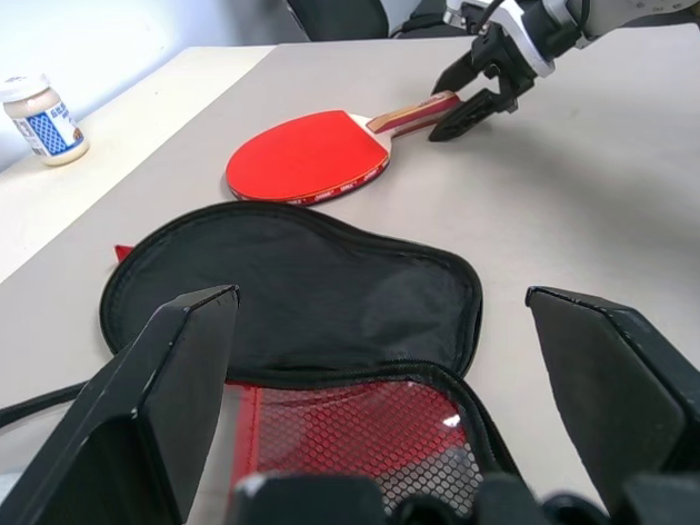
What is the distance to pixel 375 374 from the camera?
246mm

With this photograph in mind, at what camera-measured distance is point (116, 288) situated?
0.343 metres

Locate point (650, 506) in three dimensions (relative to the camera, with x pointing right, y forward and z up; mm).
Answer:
(34, 49, -28)

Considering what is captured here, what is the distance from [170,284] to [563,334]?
0.319m

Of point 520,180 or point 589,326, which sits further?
point 520,180

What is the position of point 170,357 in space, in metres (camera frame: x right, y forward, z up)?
(-0.027, 0.066, -0.014)

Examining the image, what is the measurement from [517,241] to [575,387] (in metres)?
0.278

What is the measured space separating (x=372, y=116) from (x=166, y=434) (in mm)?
536

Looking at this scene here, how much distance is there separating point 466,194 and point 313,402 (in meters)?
0.248

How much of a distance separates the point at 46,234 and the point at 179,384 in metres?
0.491

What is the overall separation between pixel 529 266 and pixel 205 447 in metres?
0.294

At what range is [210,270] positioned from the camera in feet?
1.164

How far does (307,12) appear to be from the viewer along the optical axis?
104.0cm

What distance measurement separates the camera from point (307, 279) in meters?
0.338

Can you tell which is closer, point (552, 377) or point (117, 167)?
point (552, 377)

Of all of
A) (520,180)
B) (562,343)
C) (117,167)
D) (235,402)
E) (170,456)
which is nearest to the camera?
(170,456)

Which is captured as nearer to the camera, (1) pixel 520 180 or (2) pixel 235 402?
(2) pixel 235 402

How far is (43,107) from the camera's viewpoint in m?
0.555

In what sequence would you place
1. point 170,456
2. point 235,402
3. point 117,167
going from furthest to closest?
point 117,167 > point 235,402 > point 170,456

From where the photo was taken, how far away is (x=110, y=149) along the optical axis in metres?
0.600

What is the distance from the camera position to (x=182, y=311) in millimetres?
76

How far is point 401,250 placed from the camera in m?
0.339

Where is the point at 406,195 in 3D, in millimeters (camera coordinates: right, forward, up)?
(52, 411, 63)
